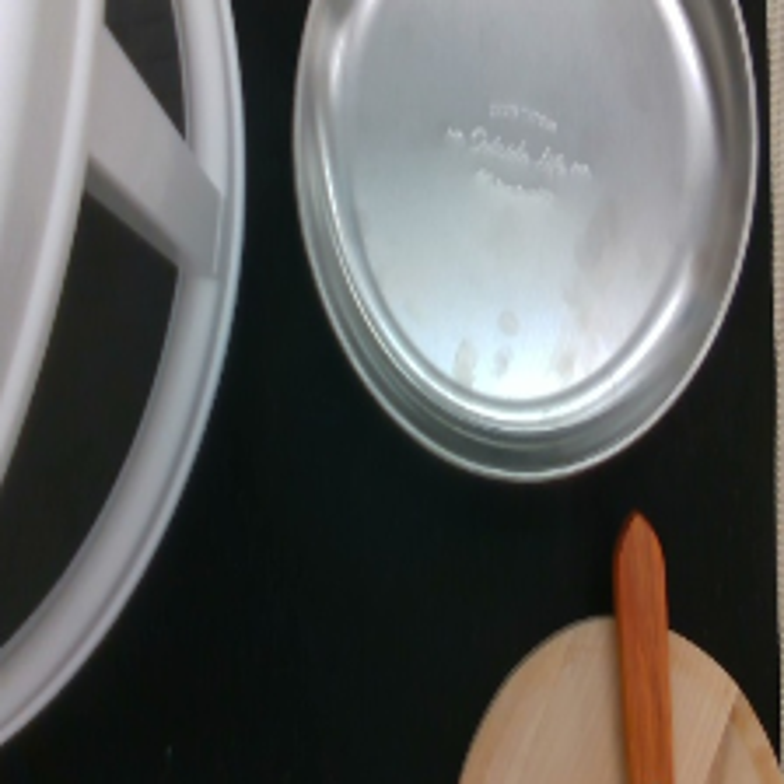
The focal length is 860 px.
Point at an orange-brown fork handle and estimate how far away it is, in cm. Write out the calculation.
Pixel: (642, 649)
Endpoints: (616, 650), (665, 648)
Span in pixels = sqrt((665 - 616)^2 + (650 - 648)^2) = 49 px
Real span: about 1.7 cm
Depth = focal length * real span / span in pixels = 860 * 1.7 / 49 = 29.8 cm
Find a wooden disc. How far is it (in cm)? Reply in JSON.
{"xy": [586, 726], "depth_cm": 31.5}
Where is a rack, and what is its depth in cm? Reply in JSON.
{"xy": [166, 351], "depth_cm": 30.0}
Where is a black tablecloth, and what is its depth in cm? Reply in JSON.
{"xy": [351, 596], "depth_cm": 31.8}
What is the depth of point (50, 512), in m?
0.308
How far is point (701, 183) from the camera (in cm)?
32.3
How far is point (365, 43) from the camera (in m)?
0.323
